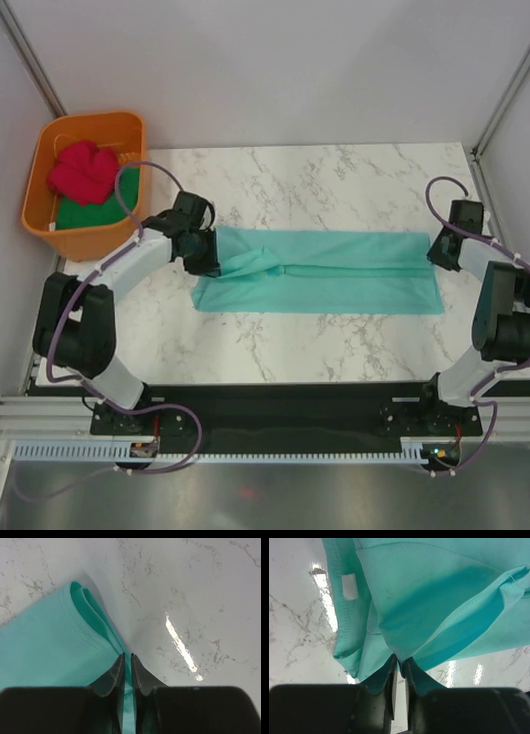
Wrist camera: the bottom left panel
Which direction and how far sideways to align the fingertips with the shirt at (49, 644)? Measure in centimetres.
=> left 8.4
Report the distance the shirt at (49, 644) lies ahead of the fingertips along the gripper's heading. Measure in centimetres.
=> 2.2
